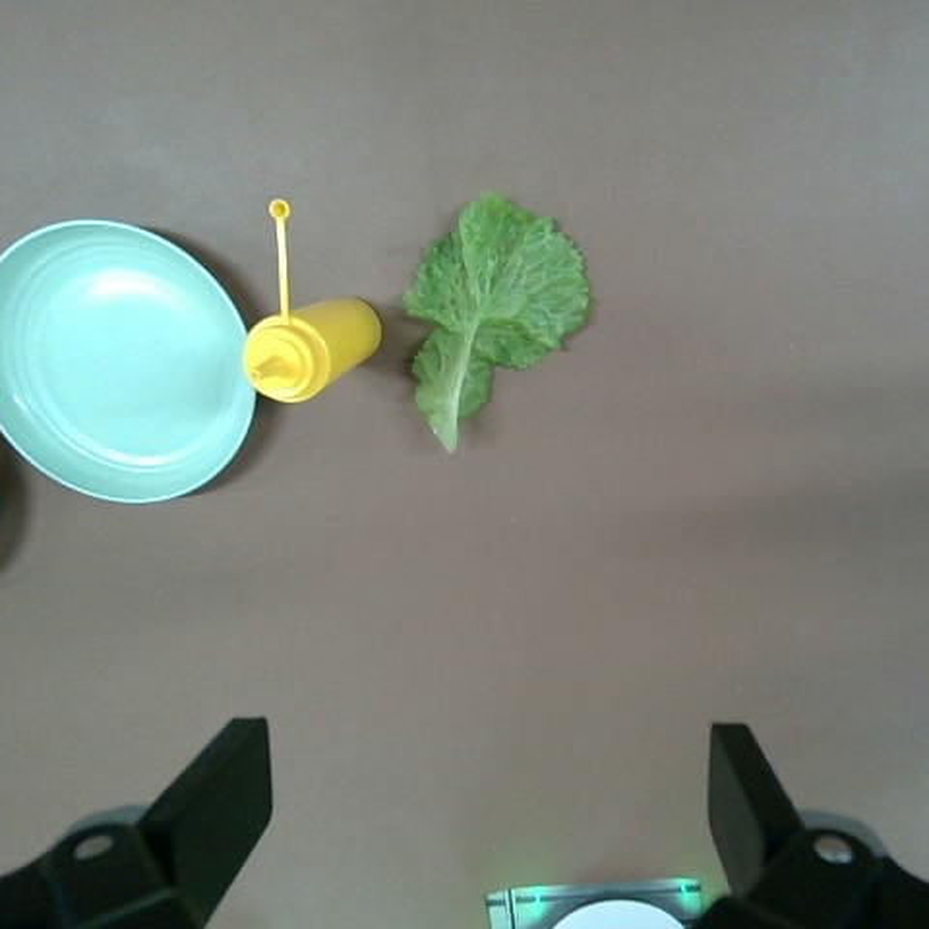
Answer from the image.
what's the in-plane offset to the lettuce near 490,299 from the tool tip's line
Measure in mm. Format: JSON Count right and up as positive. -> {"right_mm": -24, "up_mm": 133}
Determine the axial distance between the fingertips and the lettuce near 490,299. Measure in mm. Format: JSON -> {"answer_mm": 366}
